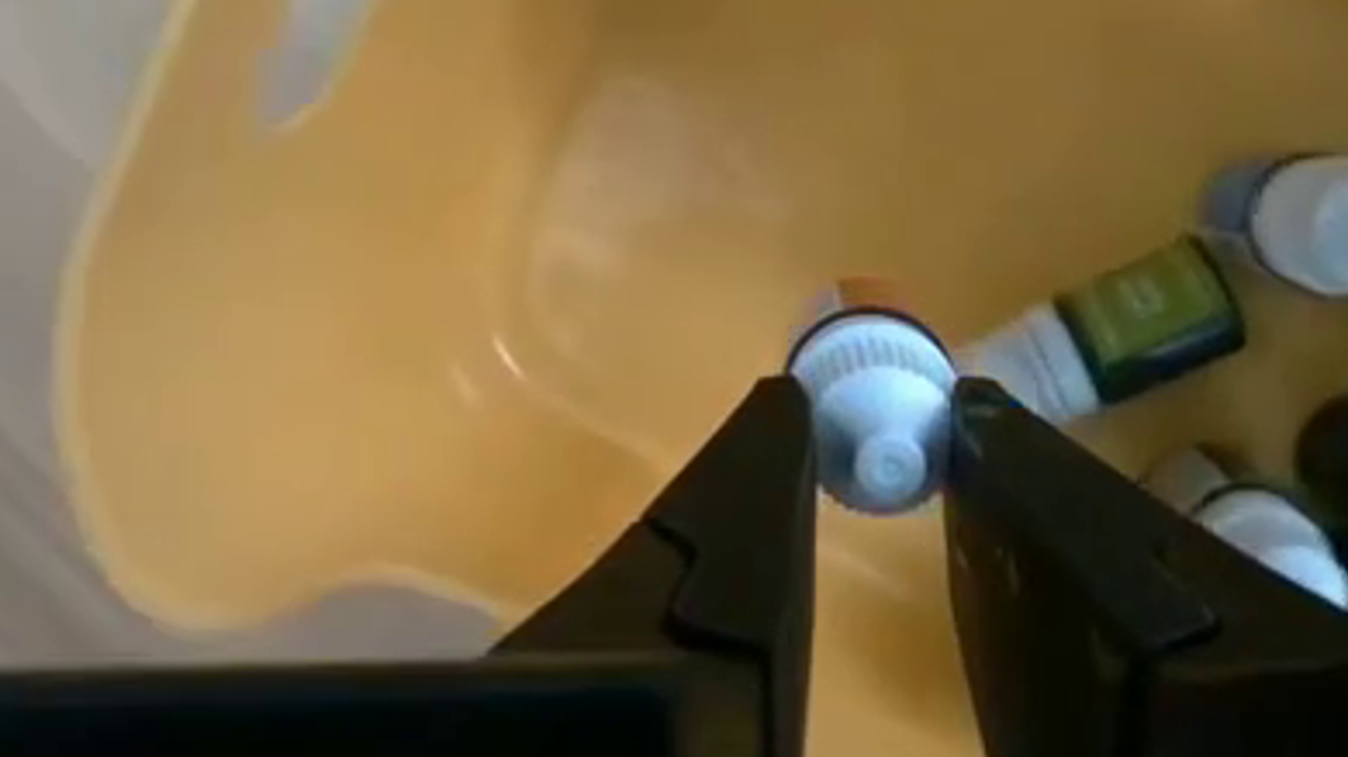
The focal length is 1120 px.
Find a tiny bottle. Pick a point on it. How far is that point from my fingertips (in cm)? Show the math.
Where the fingertips would meet: at (886, 422), depth: about 10.9 cm
Tiny bottle: at (1325, 216), depth: about 13.7 cm
Ahead = object depth - fingertip depth = 13.7 - 10.9 = 2.8 cm
Right of the fingertips: about 5.7 cm
Down from the fingertips: about -2.0 cm
Total distance = sqrt(ahead^2 + right^2 + down^2) = sqrt(2.8^2 + 5.7^2 + (-2.0)^2) = 6.7 cm
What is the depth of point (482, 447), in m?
0.171
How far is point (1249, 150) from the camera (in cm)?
17.2
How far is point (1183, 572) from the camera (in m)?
0.067
